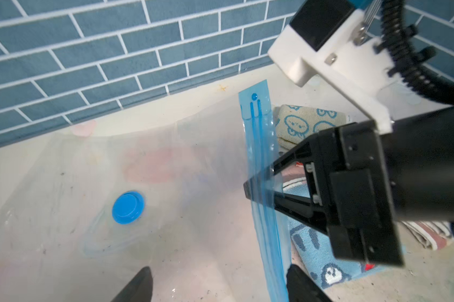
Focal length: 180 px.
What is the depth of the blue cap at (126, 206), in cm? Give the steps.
Actual span: about 4.4 cm
Opposite edges: (118, 198), (137, 217)
Apparent span = sqrt((137 - 118)^2 + (217 - 198)^2) = 27 px
Depth = focal length * actual span / apparent span = 180 * 4.4 / 27 = 29.3 cm
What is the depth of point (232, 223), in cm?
28.6
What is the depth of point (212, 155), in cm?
35.0
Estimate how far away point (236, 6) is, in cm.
39.3
